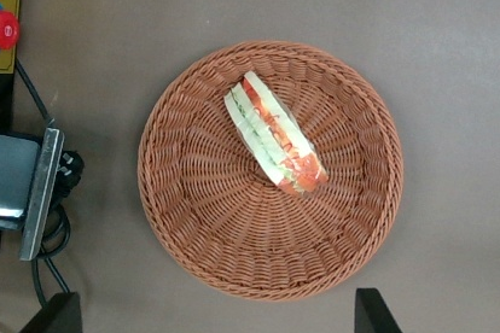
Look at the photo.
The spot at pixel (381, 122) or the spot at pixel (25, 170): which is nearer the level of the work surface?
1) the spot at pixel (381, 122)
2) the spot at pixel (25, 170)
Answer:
1) the spot at pixel (381, 122)
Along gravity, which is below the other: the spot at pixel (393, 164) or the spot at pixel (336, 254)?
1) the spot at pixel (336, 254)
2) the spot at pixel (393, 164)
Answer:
1) the spot at pixel (336, 254)
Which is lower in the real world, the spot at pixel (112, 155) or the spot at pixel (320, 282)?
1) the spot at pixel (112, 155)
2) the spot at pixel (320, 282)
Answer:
1) the spot at pixel (112, 155)
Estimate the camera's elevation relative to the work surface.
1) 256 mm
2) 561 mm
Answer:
2) 561 mm
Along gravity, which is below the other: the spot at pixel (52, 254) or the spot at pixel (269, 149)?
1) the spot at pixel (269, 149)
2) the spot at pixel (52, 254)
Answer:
2) the spot at pixel (52, 254)
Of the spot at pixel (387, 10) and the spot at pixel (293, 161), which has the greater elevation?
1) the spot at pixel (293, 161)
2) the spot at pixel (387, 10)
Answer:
1) the spot at pixel (293, 161)
